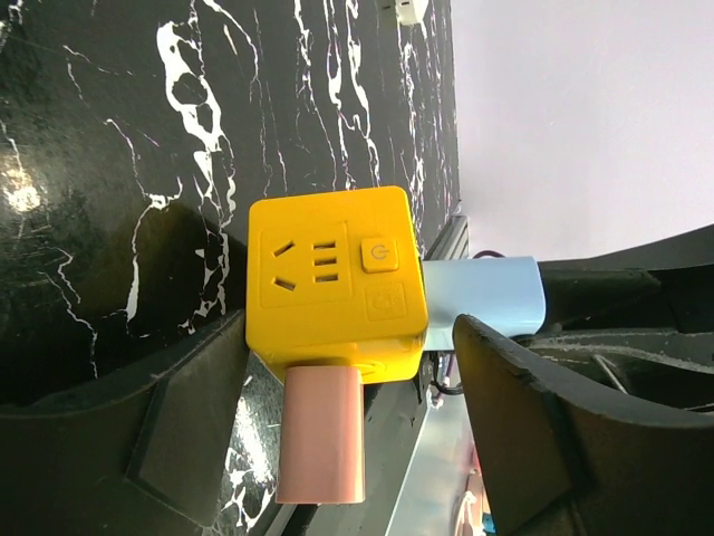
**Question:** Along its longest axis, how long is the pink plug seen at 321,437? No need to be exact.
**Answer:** I'd guess 4 cm.

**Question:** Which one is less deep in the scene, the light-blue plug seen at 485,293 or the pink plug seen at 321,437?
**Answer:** The pink plug is in front.

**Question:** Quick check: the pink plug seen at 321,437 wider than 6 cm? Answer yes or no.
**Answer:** No.

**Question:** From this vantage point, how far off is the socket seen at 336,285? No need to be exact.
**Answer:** I'd say 14 cm.

